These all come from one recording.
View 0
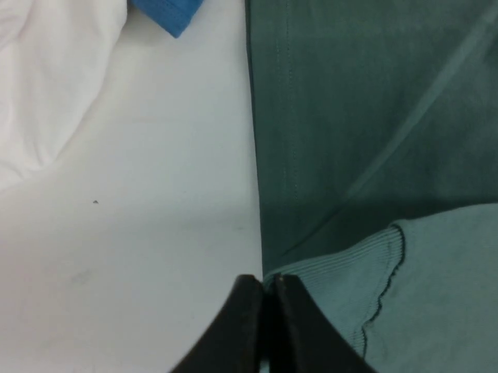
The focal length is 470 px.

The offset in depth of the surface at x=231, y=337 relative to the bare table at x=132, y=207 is -203 mm.
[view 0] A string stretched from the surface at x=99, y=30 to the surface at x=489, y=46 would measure 205 mm.
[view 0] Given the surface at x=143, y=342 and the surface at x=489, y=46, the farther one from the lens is the surface at x=143, y=342.
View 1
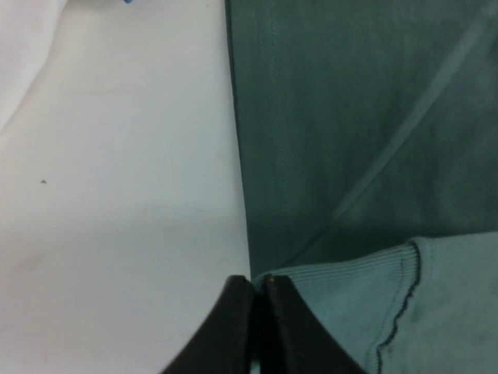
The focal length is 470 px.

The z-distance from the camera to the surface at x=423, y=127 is 238 mm.
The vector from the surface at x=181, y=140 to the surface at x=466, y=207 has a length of 151 mm.
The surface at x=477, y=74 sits 235 mm from the camera.
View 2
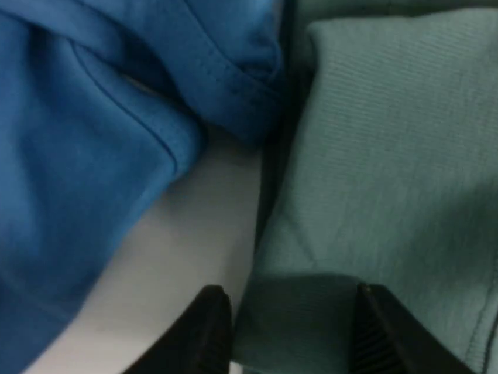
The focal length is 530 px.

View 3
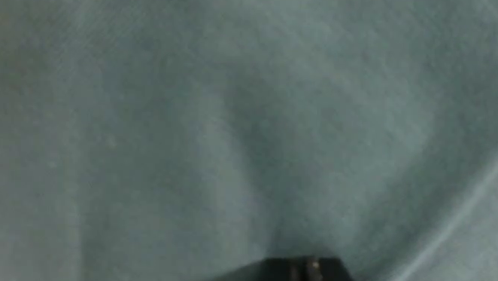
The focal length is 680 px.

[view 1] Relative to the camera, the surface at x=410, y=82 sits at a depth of 238 mm.
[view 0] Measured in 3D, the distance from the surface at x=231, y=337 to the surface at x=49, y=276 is 252 mm.
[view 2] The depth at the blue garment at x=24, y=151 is 102 mm.
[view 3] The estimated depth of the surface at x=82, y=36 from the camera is 100 mm.
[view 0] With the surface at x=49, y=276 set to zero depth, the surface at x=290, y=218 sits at -40 mm.
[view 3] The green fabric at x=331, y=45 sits 100 mm from the camera.
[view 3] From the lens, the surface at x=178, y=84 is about 102 mm away.
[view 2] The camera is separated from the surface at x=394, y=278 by 116 mm.
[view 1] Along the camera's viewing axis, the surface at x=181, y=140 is 253 mm out.
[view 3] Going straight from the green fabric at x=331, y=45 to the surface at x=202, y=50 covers 19 mm.
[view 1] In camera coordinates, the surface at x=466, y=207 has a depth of 236 mm.
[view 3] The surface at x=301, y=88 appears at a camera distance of 101 mm.
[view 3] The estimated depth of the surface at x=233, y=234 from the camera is 111 mm.
